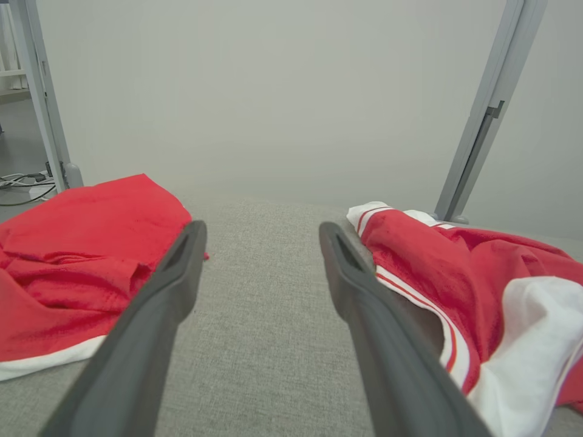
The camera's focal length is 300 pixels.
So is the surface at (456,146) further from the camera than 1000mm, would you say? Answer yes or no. no
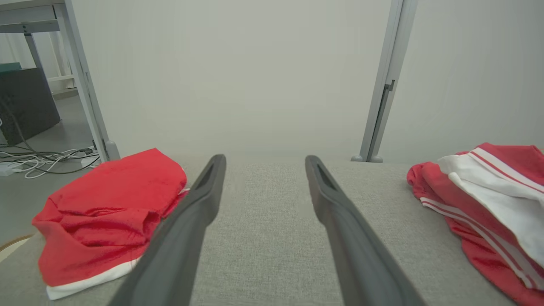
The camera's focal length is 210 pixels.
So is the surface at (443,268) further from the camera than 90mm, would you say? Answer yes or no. yes
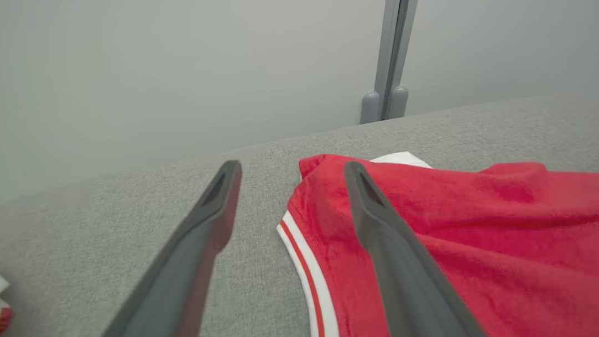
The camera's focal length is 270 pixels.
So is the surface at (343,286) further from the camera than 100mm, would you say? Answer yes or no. yes
